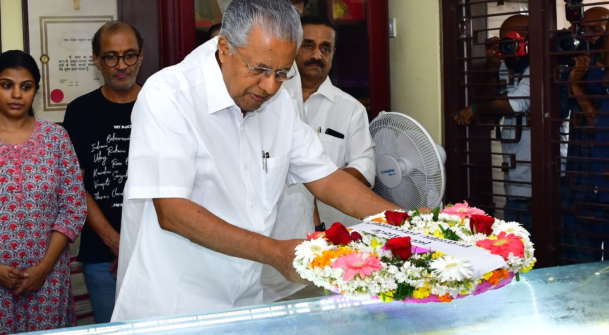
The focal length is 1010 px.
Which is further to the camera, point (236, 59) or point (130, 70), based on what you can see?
point (130, 70)

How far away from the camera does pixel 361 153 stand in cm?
390

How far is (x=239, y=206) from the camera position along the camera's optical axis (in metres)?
2.68

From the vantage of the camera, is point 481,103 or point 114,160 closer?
point 114,160

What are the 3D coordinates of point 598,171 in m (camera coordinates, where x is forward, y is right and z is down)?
(4.39, 1.20, 0.02)

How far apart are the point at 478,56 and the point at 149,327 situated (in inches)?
127

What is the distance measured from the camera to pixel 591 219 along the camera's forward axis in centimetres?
439

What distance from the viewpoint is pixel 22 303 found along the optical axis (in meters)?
3.51

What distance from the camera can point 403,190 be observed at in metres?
3.69

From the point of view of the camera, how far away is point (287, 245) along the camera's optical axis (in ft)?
7.49

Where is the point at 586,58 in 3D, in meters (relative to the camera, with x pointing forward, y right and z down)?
(4.43, 1.16, -0.45)

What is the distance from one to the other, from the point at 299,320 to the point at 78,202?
62.2 inches

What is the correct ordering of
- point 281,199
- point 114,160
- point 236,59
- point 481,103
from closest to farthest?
point 236,59
point 281,199
point 114,160
point 481,103

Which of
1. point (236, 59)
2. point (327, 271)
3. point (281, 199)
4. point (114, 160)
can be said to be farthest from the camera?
point (114, 160)

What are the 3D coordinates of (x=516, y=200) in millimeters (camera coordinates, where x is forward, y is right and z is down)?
(4799, 957, 154)

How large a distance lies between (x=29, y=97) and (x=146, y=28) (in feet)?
4.06

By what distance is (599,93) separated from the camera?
443cm

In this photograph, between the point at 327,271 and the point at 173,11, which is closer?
the point at 327,271

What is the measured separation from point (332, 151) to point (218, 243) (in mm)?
1562

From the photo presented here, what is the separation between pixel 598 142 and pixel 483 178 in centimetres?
71

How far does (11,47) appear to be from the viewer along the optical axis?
472 centimetres

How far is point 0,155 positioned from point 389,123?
1400 mm

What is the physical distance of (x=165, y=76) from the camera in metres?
2.56
